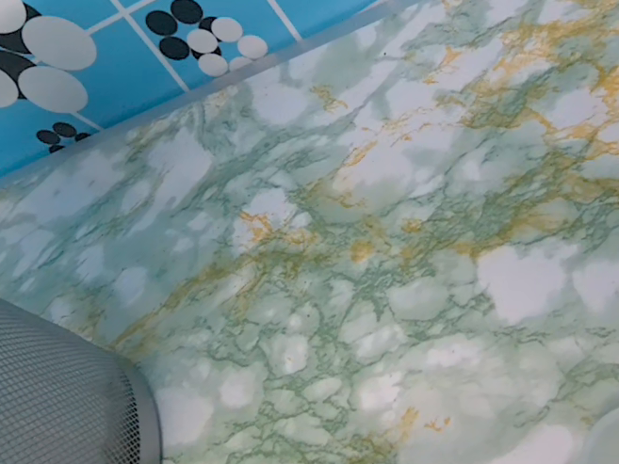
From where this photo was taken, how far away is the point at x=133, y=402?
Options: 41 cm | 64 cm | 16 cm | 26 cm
41 cm
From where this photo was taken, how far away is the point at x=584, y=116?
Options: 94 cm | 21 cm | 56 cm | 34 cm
34 cm
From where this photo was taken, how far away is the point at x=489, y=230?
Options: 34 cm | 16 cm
34 cm
